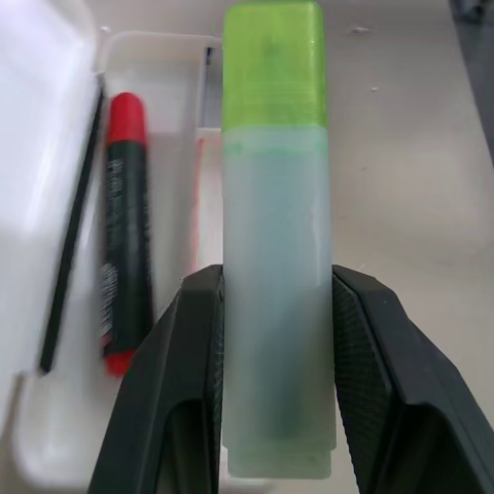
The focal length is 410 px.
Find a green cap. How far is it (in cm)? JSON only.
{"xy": [275, 62], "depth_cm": 9.1}
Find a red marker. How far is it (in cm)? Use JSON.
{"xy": [125, 227], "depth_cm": 15.4}
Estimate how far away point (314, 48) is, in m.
0.092
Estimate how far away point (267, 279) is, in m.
0.085
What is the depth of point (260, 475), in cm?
8.6
